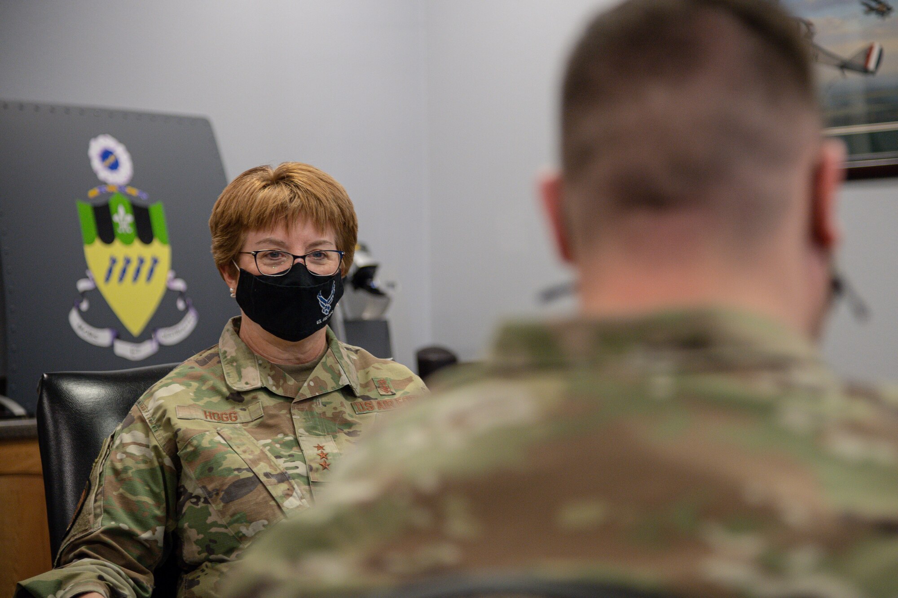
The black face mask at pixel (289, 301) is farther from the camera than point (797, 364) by 2.3 ft.
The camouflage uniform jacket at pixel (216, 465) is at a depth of 5.1 ft.
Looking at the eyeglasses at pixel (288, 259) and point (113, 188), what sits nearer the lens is the eyeglasses at pixel (288, 259).
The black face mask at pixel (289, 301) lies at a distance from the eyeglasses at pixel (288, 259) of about 0.2 ft.
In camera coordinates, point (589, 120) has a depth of 3.3 ft.
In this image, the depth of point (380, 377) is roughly 5.7 ft.
